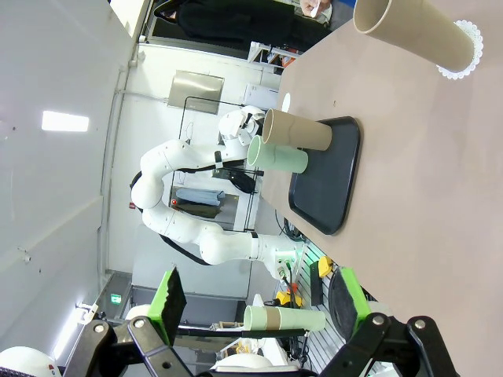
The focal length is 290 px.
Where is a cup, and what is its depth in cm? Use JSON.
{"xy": [268, 156], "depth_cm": 76.1}
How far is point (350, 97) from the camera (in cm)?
60.4
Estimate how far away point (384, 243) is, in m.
0.433
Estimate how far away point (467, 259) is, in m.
0.268
